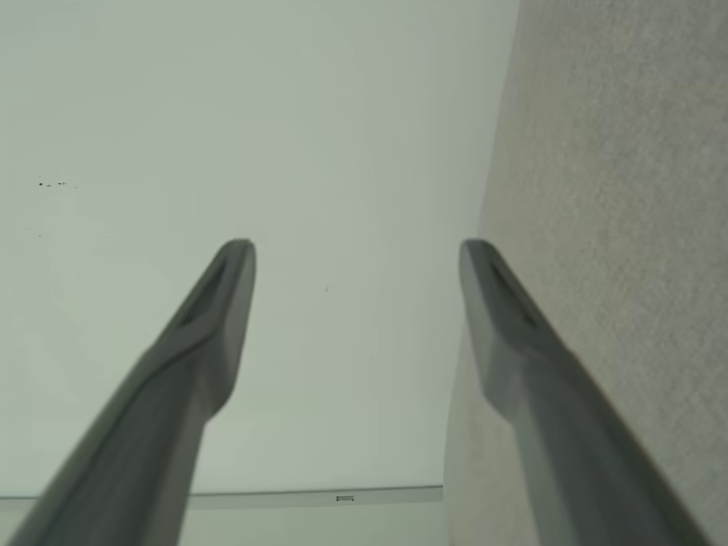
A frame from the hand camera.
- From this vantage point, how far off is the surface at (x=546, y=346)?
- 8.3 cm.
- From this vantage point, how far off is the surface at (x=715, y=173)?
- 15.8 cm.
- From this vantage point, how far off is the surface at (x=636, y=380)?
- 20.8 cm.
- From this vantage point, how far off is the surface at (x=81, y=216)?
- 66.5 cm.
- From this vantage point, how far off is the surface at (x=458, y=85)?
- 58.5 cm.
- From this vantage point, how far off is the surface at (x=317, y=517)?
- 115.0 cm.
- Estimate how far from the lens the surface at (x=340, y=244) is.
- 72.1 cm.
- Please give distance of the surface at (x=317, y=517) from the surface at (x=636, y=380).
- 107.1 cm.
